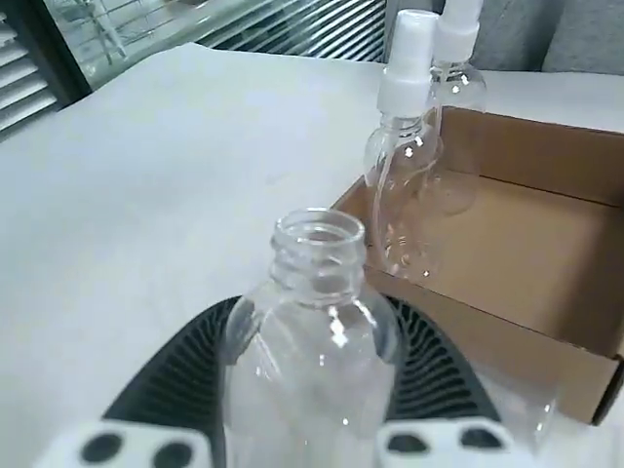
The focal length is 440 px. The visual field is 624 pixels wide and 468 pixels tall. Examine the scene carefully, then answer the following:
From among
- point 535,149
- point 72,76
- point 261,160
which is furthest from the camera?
point 72,76

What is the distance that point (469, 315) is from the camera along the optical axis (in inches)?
7.94

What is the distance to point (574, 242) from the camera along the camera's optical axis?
0.268m

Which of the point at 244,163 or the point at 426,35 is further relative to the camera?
the point at 244,163

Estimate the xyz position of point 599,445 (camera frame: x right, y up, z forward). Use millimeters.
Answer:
(121, -92, 191)

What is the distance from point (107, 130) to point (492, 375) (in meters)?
0.492

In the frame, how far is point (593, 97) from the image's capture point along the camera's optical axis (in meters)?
0.377

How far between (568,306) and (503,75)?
280mm

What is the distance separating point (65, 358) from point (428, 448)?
0.278 m

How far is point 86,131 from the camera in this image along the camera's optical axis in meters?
0.530

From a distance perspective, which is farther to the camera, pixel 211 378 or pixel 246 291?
pixel 246 291

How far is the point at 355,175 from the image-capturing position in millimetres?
366

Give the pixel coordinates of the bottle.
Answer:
(312, 341)

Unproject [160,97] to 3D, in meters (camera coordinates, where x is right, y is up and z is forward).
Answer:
(-0.205, 0.176, 0.565)

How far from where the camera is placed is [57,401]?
0.849ft

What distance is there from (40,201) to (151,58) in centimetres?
34.7

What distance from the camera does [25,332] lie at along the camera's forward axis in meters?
0.304

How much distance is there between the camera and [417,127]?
214 millimetres
